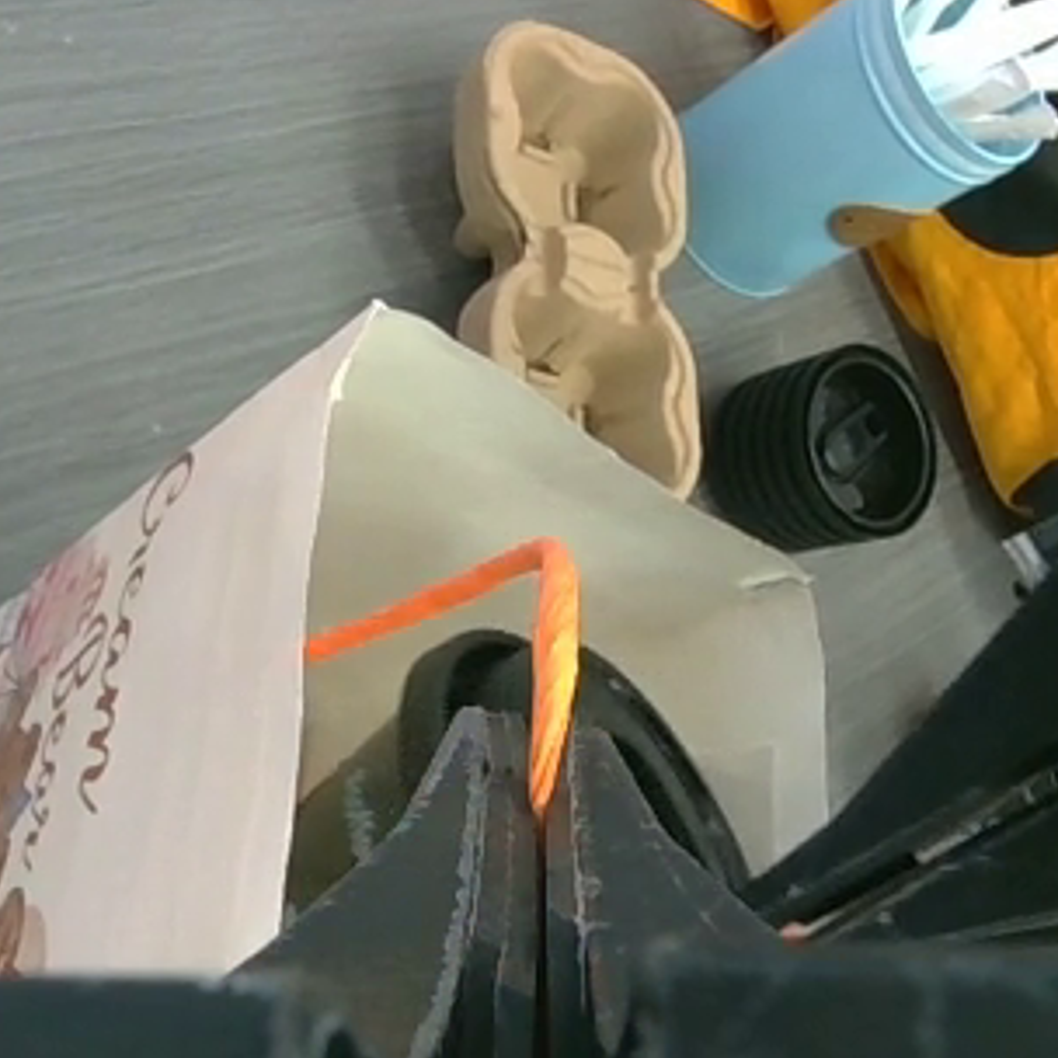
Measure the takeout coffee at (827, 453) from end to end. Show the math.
True span ≈ 11.0 cm
Edge pixels: (708, 493), (930, 420)
Span in the image = √((930 − 708)² + (493 − 420)²) = 234 px
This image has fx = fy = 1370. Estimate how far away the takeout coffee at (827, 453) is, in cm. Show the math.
Distance from the camera = focal length × true span ÷ span in the image = 1370 × 11.0 ÷ 234 = 64.4 cm
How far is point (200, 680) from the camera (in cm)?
23.3
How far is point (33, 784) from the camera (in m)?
0.276
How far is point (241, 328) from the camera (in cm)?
53.3
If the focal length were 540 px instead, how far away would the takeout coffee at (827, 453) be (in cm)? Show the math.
Distance from the camera = focal length × true span ÷ span in the image = 540 × 11.0 ÷ 234 = 25.4 cm
